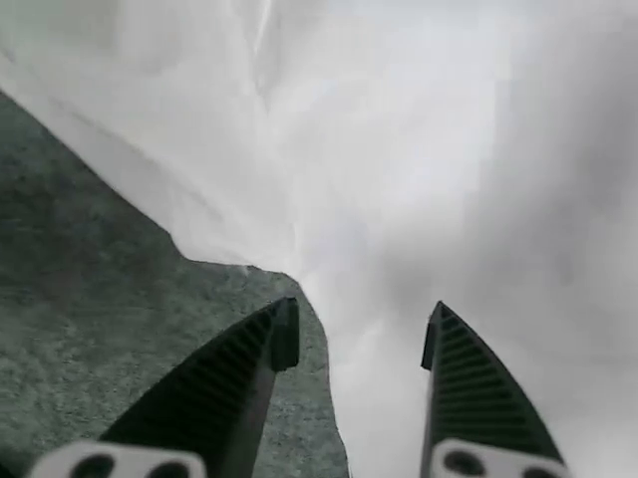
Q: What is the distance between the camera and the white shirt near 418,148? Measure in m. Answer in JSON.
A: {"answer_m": 0.165}
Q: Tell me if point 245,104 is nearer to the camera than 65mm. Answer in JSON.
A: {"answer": false}
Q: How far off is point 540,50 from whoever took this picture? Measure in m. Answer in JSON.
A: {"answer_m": 0.152}
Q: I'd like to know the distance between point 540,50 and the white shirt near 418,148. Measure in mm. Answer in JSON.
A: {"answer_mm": 51}
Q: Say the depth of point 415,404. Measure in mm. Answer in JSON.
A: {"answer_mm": 215}
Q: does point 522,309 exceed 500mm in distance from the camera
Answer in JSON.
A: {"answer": false}
